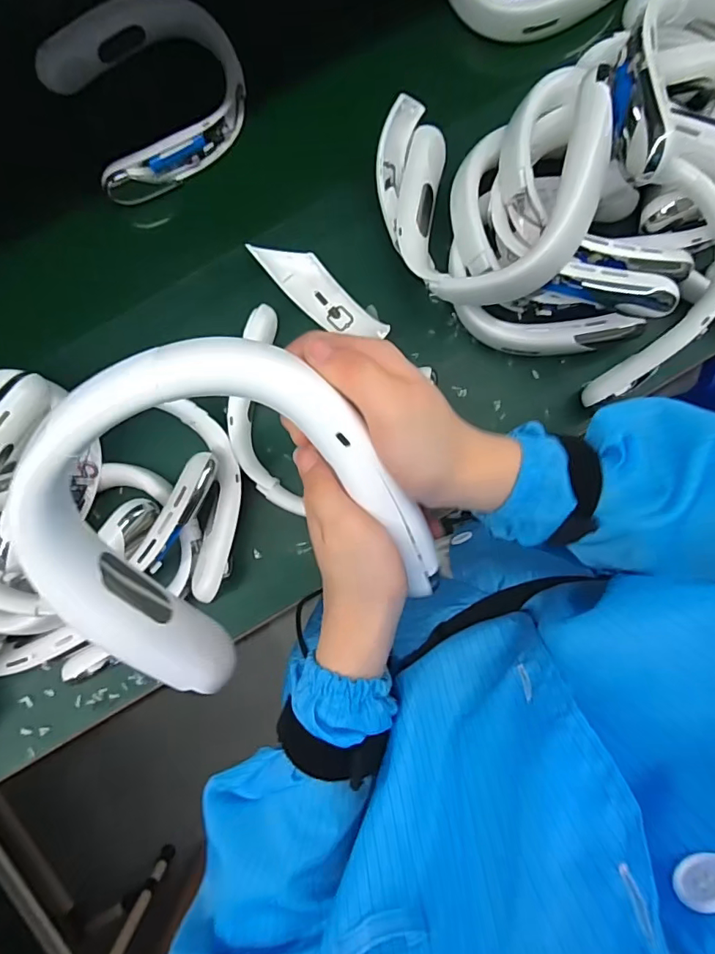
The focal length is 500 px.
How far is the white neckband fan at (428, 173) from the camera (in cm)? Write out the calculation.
Edges: (596, 70), (434, 295)
Physical size ≈ 28.0 cm
Size in the image = √((596 − 434)² + (295 − 70)²) = 277 px
Distance = focal length × physical size ÷ size in the image = 500 × 28.0 ÷ 277 = 50.5 cm
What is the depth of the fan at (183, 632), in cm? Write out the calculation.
Edges: (29, 584), (365, 427)
Physical size ≈ 19.7 cm
Size in the image = √((365 − 29)² + (584 − 427)²) = 371 px
Distance = focal length × physical size ÷ size in the image = 500 × 19.7 ÷ 371 = 26.5 cm
